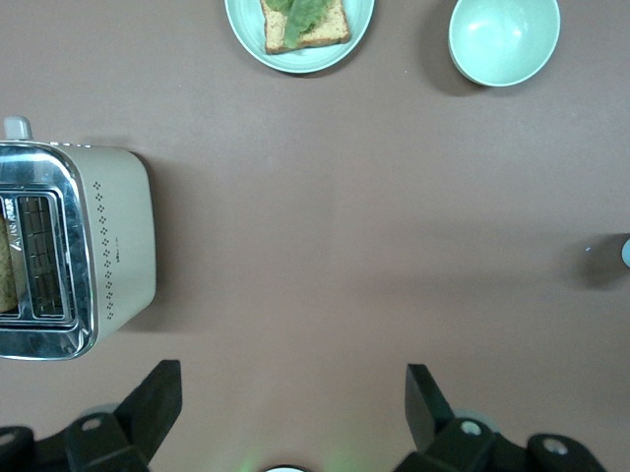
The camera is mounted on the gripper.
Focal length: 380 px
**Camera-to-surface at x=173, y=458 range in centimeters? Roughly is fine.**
67 cm.

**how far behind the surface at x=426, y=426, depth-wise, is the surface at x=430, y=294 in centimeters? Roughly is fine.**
48 cm.

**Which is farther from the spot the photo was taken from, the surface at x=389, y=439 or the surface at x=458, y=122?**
The surface at x=389, y=439.

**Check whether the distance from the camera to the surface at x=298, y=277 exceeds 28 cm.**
Yes.

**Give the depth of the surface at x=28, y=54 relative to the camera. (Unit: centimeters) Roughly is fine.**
55 cm.

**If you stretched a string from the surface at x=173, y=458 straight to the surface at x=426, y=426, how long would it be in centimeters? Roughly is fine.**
70 cm.

